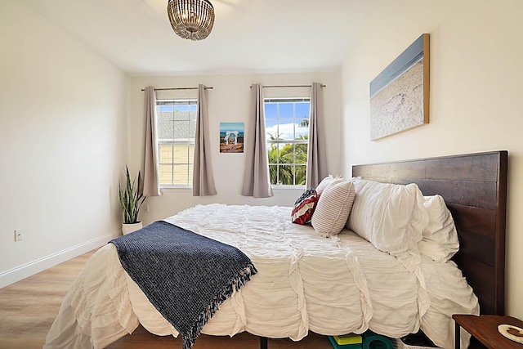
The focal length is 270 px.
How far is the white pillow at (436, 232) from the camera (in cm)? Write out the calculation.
Opposite edges: (442, 196), (434, 261)
Actual span ≈ 34.2 cm
Span in the image = √((442 − 434)² + (261 − 196)²) = 65 px
Depth = focal length × actual span ÷ span in the image = 270 × 34.2 ÷ 65 = 142.1 cm
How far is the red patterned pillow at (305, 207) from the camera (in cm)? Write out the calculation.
Opposite edges: (311, 189), (297, 224)
Actual span ≈ 30.9 cm
Span in the image = √((311 − 297)² + (224 − 189)²) = 38 px
Depth = focal length × actual span ÷ span in the image = 270 × 30.9 ÷ 38 = 219.6 cm
